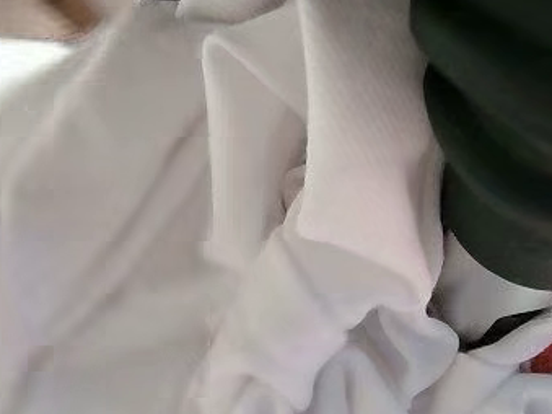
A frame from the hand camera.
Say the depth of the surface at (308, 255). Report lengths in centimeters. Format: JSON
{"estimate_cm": 7.0}
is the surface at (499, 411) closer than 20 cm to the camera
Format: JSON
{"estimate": true}
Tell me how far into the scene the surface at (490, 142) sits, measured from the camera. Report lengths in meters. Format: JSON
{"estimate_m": 0.061}
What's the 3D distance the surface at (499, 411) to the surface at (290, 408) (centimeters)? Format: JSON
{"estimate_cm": 4.6}
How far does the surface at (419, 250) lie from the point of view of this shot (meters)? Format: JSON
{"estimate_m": 0.068}
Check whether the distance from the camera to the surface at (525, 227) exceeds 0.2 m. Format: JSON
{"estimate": false}
